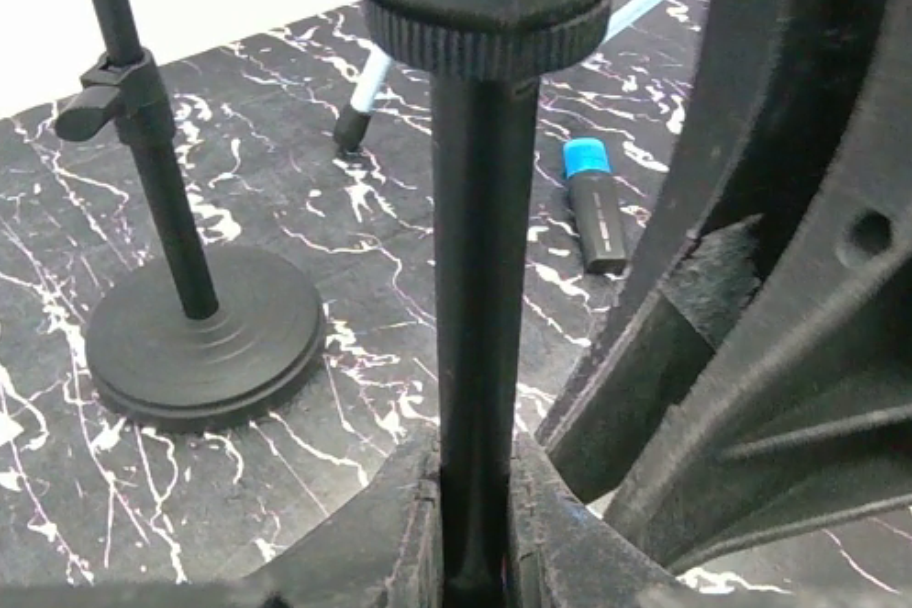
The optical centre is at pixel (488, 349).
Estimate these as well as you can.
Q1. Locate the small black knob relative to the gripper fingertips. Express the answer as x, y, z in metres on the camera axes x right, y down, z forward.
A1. (-0.130, -0.099, 0.115)

